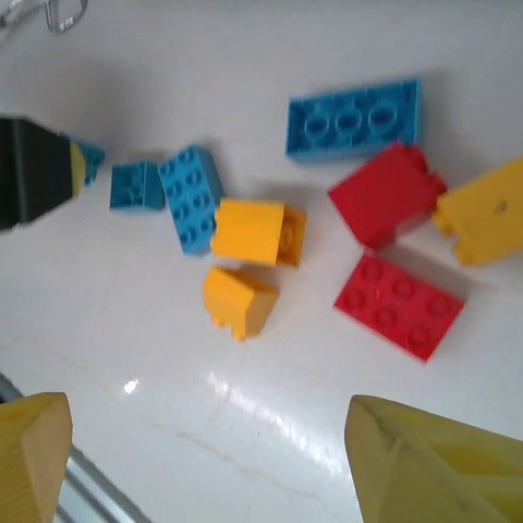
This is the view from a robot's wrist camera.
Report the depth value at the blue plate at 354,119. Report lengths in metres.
I'd estimate 0.214 m.
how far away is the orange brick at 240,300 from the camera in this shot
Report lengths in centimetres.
Close to 22.5 cm.
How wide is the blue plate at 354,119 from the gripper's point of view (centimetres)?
I'd estimate 3.3 cm.
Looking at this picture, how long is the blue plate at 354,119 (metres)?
0.064 m.
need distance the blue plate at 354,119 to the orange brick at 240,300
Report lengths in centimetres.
approx 10.8 cm
